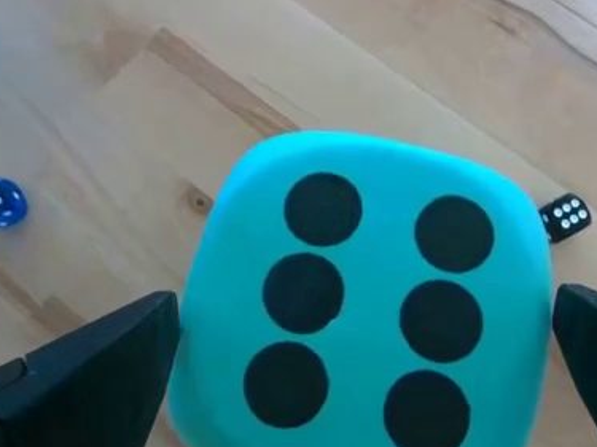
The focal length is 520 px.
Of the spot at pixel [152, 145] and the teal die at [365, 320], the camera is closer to the teal die at [365, 320].
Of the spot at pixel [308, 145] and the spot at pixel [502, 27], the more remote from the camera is the spot at pixel [502, 27].
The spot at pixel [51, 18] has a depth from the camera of 232 millimetres.
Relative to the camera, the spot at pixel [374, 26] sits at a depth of 218 millimetres.
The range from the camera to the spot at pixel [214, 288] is 111 millimetres.
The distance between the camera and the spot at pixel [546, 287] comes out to 106 millimetres.
